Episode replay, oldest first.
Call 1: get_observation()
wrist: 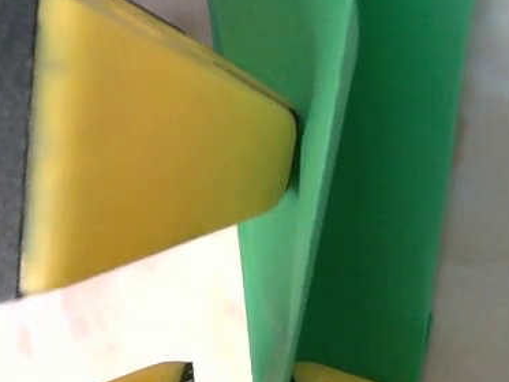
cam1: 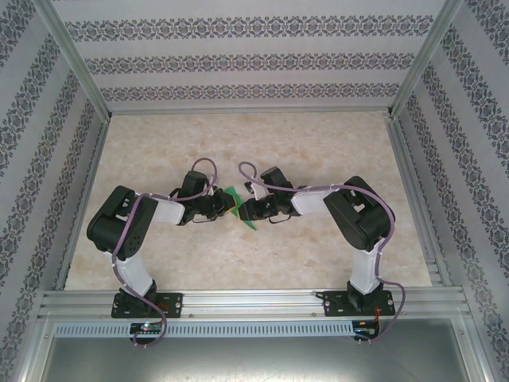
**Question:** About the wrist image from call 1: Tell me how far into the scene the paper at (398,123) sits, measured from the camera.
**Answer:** roughly 85 mm

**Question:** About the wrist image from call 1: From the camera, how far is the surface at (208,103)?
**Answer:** roughly 68 mm

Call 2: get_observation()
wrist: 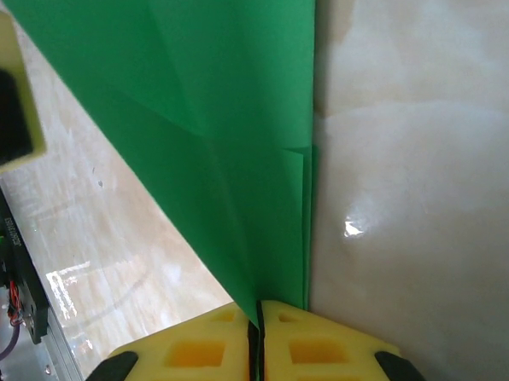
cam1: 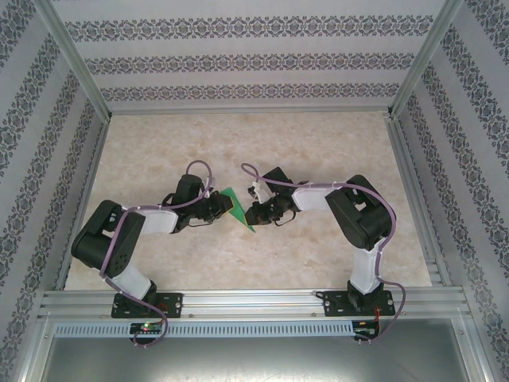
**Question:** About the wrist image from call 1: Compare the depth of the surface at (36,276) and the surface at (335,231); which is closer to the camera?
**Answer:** the surface at (36,276)

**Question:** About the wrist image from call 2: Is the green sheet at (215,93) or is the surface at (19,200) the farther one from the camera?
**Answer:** the surface at (19,200)

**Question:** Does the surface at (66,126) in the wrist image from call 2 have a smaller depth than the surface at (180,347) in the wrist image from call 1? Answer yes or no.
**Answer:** no

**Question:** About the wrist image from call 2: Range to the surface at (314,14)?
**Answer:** roughly 70 mm

